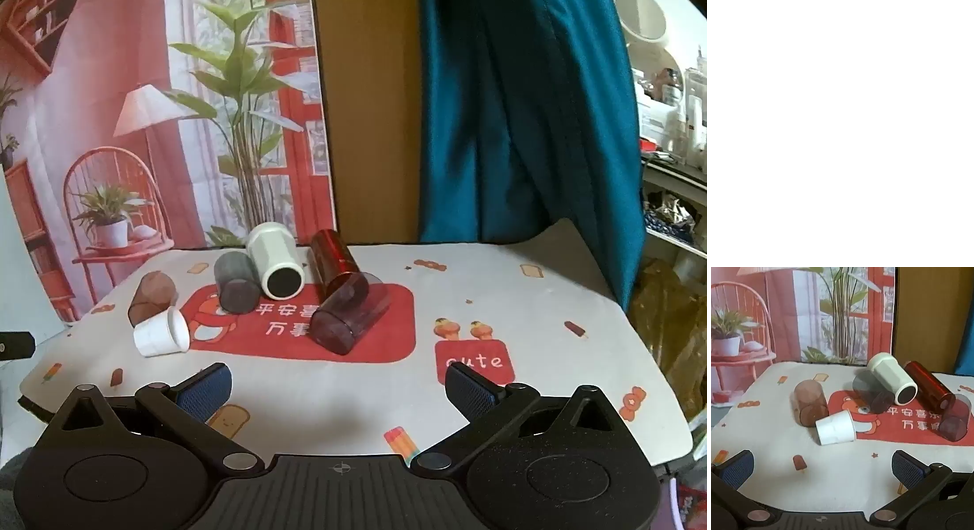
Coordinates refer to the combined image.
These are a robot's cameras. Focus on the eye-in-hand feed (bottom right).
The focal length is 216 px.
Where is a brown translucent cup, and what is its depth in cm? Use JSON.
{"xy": [810, 403], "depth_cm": 42.7}
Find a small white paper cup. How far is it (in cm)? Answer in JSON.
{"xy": [836, 428], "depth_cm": 38.3}
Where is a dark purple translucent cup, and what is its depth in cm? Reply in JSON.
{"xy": [955, 418], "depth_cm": 36.2}
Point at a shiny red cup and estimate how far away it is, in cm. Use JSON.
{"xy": [931, 386], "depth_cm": 48.3}
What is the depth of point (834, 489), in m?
0.328
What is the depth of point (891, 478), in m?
0.336
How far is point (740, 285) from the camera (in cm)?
70.3
